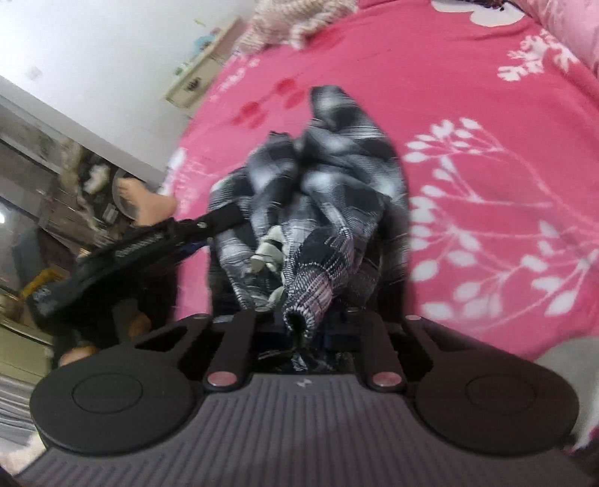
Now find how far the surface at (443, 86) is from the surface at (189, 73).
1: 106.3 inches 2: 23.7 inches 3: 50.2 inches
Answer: 3
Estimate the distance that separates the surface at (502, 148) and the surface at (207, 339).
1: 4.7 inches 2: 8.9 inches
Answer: 2
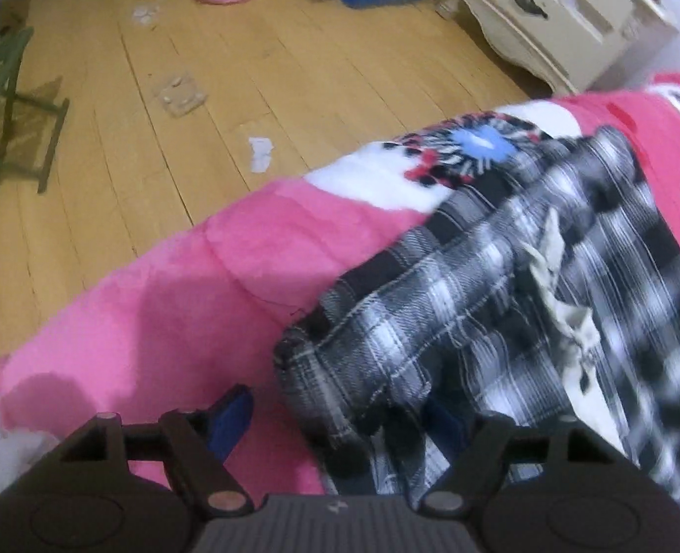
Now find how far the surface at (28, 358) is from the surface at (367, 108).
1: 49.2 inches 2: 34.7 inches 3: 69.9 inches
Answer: 2
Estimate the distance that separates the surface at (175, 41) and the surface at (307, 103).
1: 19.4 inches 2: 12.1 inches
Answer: 1
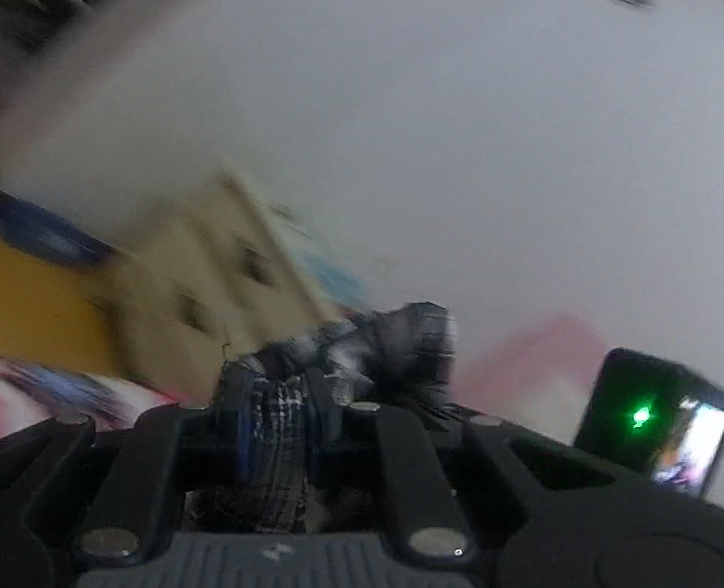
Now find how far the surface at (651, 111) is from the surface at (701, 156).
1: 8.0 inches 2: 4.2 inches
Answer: 1
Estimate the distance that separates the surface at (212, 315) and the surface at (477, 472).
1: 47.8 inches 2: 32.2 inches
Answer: 1
